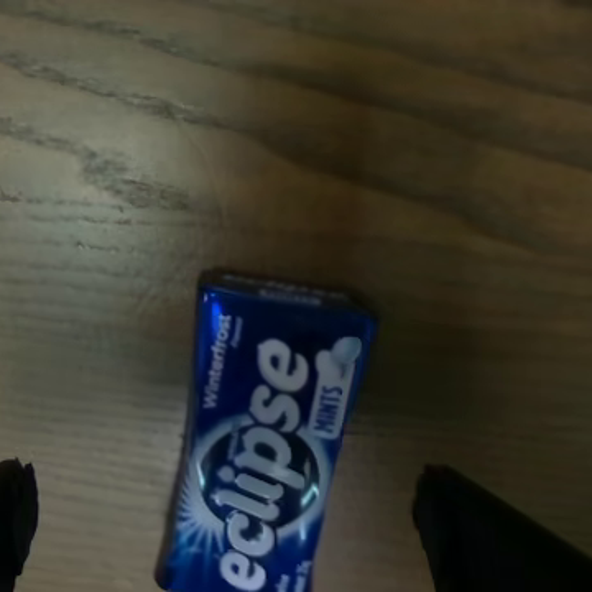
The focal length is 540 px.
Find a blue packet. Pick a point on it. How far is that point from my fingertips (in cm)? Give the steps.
Where the fingertips would meet: at (234, 466), depth ≈ 9.9 cm
Blue packet: at (277, 430), depth ≈ 11.4 cm
Forward = object depth − fingertip depth = 11.4 − 9.9 = 1.5 cm
Right of the fingertips ≈ 0.9 cm
Down from the fingertips ≈ -0.3 cm
Total distance = √(forward² + right² + down²) = √(1.5² + 0.9² + (-0.3)²) = 1.8 cm
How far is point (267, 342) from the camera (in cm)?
11.0
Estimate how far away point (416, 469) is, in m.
0.142
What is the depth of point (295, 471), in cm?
11.5
